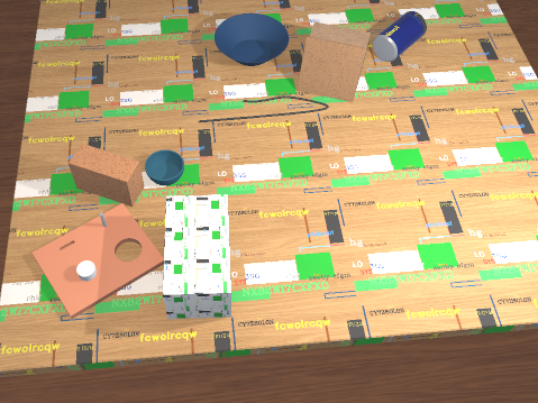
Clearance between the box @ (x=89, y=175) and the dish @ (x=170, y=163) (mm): 12 mm
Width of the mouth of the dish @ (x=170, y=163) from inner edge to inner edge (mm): 70 mm
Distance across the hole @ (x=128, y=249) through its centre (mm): 48 mm
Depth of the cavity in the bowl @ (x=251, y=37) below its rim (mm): 44 mm
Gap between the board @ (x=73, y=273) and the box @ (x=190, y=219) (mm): 6 mm
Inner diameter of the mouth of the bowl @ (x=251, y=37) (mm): 163 mm
